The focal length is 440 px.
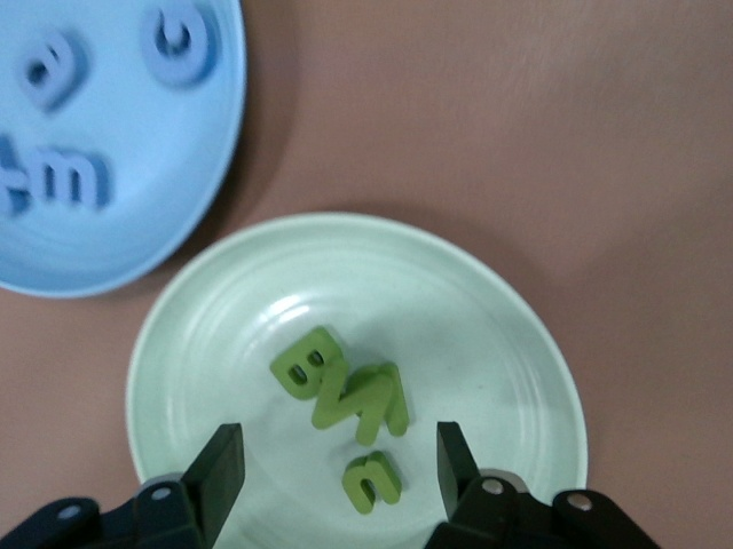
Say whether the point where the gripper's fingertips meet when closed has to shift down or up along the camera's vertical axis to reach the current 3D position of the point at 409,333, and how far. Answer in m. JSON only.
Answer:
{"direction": "up", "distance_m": 0.035}

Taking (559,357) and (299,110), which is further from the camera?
(299,110)

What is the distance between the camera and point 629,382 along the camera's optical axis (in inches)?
7.33

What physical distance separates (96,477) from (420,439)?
0.626ft

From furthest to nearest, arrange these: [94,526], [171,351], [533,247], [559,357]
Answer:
[171,351]
[533,247]
[559,357]
[94,526]

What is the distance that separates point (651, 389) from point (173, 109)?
0.240 meters

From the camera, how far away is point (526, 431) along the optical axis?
18.4 centimetres

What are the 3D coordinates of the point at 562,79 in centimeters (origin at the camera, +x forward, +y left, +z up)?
(17.1, -7.5, 7.7)

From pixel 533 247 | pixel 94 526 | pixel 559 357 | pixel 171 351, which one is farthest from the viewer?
pixel 171 351

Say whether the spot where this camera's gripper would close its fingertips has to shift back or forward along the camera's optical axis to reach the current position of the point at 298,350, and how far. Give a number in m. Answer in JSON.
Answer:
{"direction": "forward", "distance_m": 0.034}

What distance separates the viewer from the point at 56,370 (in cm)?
24.3

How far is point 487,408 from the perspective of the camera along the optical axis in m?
0.193

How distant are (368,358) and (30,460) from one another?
8.64 inches

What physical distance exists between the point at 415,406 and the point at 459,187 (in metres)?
0.099

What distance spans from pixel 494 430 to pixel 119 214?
0.199 m

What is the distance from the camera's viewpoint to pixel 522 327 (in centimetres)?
16.7

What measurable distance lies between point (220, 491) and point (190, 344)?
0.308 ft

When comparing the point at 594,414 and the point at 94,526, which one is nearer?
the point at 94,526

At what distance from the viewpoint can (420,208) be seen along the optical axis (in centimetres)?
18.9

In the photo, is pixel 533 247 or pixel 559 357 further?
pixel 533 247

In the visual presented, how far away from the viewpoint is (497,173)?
0.181 m

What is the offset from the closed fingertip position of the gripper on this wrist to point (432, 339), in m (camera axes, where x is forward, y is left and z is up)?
(0.029, -0.038, 0.032)

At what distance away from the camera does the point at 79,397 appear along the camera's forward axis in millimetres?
243

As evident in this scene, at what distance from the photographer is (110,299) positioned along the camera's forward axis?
0.746ft

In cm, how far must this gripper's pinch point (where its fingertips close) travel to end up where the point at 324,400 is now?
2.9

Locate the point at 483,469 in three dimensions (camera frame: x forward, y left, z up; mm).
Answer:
(187, -49, -82)

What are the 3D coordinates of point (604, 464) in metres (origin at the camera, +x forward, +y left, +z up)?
(0.195, -0.104, -0.084)
